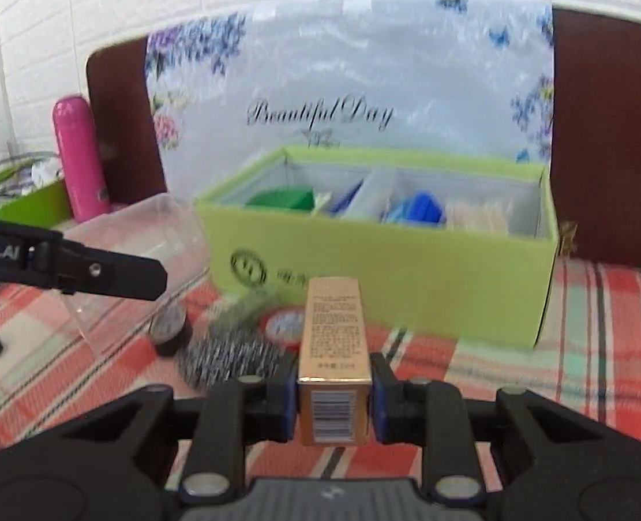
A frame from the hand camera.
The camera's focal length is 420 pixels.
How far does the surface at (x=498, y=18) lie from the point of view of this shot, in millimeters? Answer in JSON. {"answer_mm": 315}
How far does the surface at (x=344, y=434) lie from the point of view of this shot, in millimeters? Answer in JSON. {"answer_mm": 115}
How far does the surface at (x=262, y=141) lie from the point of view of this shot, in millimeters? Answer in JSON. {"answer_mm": 479}
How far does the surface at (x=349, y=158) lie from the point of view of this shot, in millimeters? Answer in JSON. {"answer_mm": 433}
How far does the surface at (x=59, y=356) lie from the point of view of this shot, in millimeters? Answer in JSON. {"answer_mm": 316}
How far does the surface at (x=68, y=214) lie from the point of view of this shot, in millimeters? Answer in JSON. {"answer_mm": 612}
